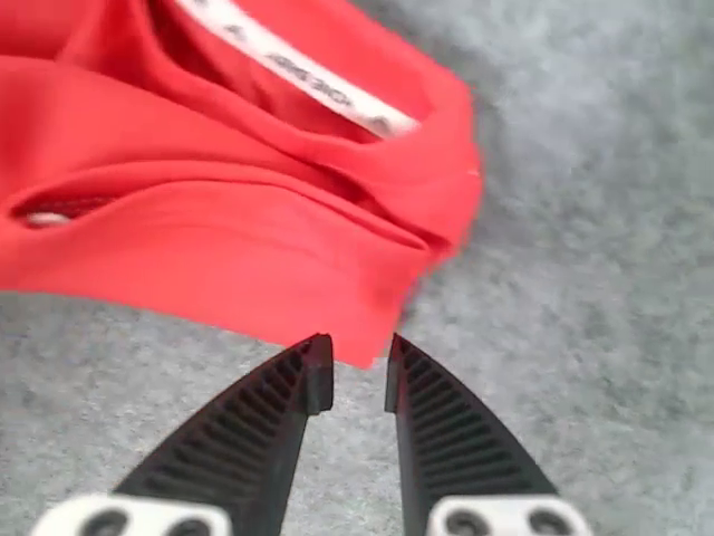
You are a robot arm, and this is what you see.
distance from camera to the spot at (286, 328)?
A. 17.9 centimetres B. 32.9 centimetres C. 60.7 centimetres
A. 17.9 centimetres
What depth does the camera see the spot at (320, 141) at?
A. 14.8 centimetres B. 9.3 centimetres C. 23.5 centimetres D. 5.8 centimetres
A. 14.8 centimetres
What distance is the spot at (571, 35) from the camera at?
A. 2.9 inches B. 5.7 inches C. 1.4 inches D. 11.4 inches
B. 5.7 inches
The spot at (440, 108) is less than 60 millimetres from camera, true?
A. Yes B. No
B. No
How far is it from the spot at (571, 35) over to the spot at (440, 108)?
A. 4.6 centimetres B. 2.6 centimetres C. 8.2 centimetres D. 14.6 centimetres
A. 4.6 centimetres
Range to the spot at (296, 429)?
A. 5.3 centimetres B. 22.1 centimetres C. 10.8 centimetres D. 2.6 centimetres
C. 10.8 centimetres
